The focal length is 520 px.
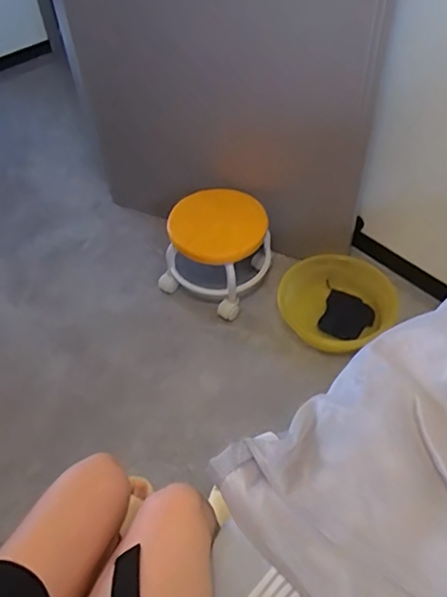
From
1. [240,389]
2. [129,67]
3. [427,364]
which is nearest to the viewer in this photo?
[427,364]

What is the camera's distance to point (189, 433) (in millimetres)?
1229

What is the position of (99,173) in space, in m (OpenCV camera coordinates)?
(-0.416, -0.419, 1.699)

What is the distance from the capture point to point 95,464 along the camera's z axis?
66.7 cm

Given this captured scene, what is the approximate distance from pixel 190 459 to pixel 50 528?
1.976 ft

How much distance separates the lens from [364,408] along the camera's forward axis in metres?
0.700

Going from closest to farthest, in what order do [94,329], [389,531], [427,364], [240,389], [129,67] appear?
[389,531] < [427,364] < [240,389] < [94,329] < [129,67]

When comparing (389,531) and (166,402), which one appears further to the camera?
(166,402)

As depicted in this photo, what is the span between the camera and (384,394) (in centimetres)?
71.1

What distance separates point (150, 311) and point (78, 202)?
50.7 cm

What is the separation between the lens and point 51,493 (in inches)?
25.25

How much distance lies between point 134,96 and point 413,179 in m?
0.923

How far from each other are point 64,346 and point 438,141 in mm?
1114

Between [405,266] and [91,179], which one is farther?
[91,179]

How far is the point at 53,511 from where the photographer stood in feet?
2.034

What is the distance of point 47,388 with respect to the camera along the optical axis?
4.384ft

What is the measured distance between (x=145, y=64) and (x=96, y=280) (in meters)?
0.687

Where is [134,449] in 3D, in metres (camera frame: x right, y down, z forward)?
(-0.204, 0.339, 1.212)

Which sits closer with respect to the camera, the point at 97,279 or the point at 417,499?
the point at 417,499

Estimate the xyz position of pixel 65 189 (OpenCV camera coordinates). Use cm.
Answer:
(-52.6, -36.5, 169.6)

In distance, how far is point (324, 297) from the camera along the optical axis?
1.399 metres

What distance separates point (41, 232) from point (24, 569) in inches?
47.33

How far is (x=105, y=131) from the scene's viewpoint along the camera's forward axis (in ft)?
5.631
